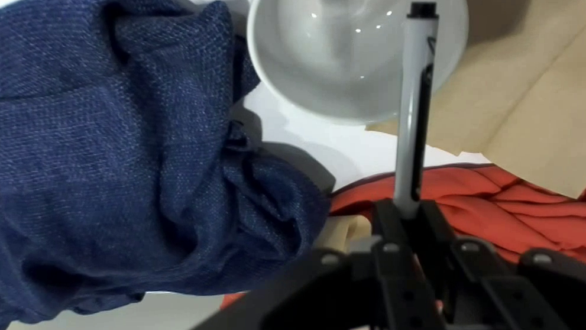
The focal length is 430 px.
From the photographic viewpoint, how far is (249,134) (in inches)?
16.44

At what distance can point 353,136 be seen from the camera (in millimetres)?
415

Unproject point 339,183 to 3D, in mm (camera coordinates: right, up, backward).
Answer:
(50, -20, -466)

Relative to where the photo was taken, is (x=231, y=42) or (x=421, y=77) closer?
(x=421, y=77)

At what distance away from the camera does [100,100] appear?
0.334m

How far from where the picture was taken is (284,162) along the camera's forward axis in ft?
1.326

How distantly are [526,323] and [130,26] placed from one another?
29.2 centimetres

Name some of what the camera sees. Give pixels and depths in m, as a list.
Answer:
- pale cup (352,80): 0.318 m
- marker (415,109): 0.148 m

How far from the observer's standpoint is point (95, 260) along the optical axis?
1.377 feet

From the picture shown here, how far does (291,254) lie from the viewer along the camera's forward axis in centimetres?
43.3

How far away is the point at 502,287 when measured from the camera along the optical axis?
96mm

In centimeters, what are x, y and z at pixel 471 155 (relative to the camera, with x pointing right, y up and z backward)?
(17.7, 0.9, -41.9)

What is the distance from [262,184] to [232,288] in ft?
0.552

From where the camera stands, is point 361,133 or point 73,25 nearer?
point 73,25

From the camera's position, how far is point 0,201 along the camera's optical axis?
0.385 m

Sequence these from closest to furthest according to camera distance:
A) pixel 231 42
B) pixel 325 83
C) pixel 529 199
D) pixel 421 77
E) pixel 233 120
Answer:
pixel 421 77 → pixel 231 42 → pixel 325 83 → pixel 233 120 → pixel 529 199

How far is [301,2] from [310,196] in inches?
6.75

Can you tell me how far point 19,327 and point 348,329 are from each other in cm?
65.6
